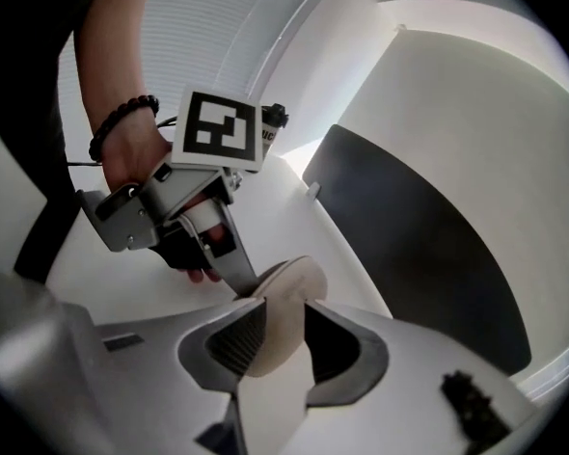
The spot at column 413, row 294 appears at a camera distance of 220 mm.
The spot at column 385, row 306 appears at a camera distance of 273 mm.
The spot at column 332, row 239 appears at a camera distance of 379 mm.
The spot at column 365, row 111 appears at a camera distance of 468 mm.
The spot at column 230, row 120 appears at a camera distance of 87 mm.
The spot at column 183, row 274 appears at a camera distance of 172 mm.
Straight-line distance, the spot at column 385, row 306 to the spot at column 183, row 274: 402 mm.
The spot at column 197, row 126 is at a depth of 76 mm.
